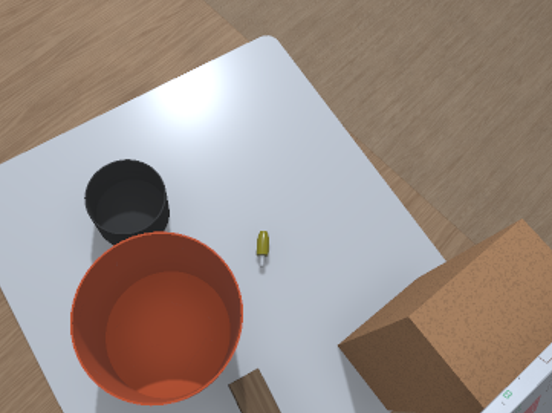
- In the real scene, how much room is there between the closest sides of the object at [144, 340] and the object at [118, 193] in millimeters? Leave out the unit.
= 25
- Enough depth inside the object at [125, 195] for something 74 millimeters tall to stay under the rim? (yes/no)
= No
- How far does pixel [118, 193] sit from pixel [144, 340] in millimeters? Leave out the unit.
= 142
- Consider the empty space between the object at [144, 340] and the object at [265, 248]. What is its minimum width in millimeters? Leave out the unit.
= 45
